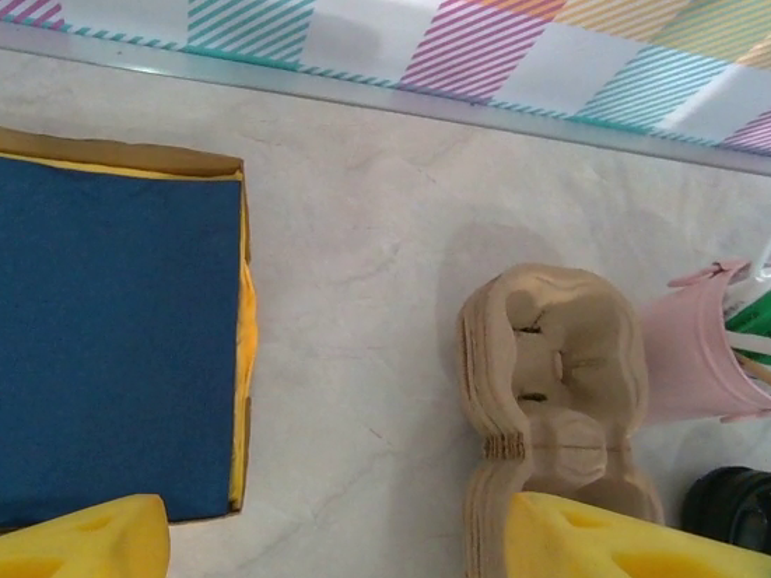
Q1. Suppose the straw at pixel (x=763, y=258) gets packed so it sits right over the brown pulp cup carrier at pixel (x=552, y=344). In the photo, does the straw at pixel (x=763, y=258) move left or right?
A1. left

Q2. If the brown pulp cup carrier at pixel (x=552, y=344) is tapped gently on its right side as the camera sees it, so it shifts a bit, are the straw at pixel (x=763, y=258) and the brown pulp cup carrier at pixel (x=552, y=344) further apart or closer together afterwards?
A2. further apart

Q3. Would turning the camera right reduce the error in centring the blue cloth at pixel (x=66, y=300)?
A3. no

